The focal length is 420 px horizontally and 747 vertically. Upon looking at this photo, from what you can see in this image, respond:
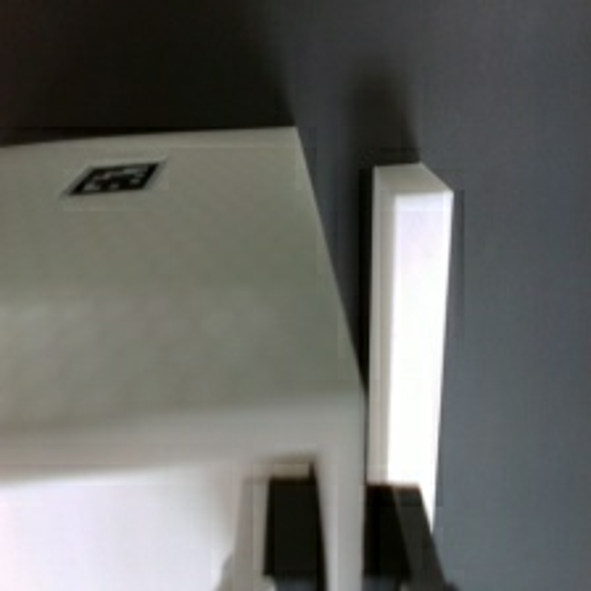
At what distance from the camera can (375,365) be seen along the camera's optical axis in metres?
0.178

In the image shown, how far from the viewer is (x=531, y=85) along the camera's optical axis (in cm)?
17.1

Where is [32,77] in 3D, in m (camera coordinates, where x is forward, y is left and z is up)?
(0.155, 0.099, 0.044)

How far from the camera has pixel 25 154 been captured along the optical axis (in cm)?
15.2

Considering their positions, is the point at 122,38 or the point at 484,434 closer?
the point at 122,38

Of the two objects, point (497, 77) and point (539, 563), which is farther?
point (539, 563)

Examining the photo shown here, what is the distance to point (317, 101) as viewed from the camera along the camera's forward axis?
0.165m

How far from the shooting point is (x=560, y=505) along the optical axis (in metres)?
0.216

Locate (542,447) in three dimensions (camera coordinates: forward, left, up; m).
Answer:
(0.207, -0.120, -0.044)

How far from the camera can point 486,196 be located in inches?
7.05

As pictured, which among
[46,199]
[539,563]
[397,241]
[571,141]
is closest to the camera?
[46,199]

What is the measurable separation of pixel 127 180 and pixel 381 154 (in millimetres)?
98

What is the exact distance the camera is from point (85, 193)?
11.8cm

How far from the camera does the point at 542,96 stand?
6.79 inches

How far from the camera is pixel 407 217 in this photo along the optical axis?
14.6 centimetres

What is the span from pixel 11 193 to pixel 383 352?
127 mm

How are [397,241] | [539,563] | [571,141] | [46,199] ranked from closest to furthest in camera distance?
1. [46,199]
2. [397,241]
3. [571,141]
4. [539,563]

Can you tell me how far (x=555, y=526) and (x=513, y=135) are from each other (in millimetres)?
122

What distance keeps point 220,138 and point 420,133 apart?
0.081 m

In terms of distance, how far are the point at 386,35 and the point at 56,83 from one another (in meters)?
0.125

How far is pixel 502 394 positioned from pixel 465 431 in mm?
20

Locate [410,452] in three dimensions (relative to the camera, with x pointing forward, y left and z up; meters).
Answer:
(0.164, -0.043, -0.036)

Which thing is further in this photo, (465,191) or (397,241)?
(465,191)
